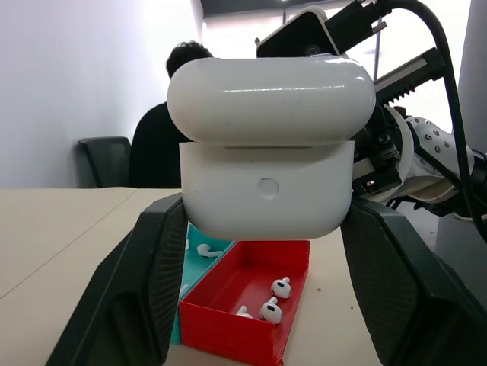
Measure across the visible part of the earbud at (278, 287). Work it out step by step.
Physical size: about 2.0 cm
Edges: (271, 287), (291, 287)
Size in the image = 291 - 271 = 20 px
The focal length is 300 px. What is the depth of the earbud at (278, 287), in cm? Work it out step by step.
Distance = focal length * physical size / size in the image = 300 * 2.0 / 20 = 30.0 cm
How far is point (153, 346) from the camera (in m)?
0.067
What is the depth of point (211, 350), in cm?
23.6
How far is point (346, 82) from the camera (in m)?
0.072
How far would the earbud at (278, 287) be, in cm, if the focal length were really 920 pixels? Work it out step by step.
Distance = focal length * physical size / size in the image = 920 * 2.0 / 20 = 92.0 cm
